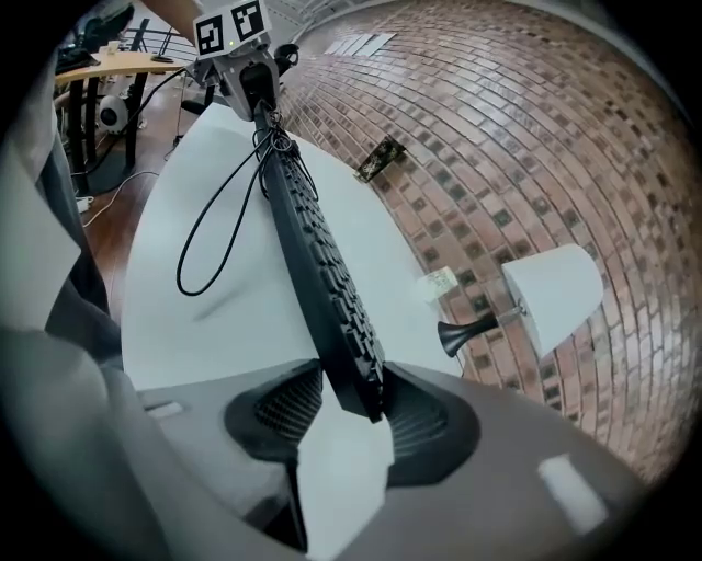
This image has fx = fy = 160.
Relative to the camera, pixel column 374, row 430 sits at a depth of 13.9 cm.
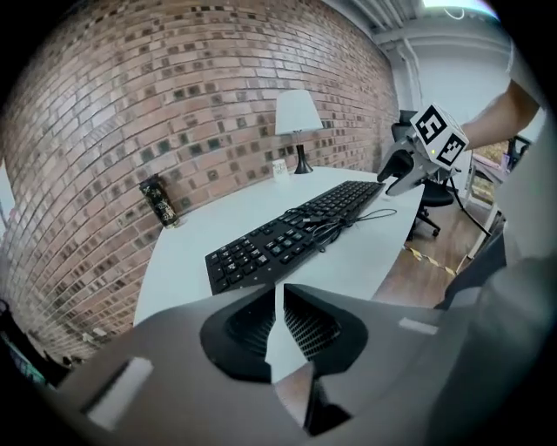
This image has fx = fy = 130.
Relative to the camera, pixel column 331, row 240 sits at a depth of 20.9 cm.
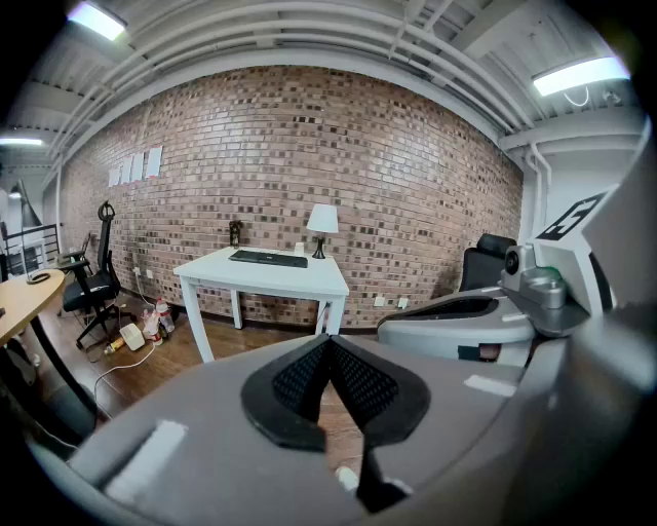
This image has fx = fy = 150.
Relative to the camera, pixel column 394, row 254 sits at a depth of 124.8 cm.
